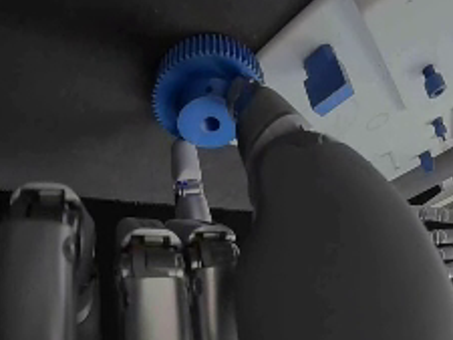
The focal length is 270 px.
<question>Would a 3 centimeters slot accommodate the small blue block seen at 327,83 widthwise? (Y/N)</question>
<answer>Y.</answer>
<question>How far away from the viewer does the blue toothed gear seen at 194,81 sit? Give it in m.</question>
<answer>Its depth is about 0.126 meters.</answer>
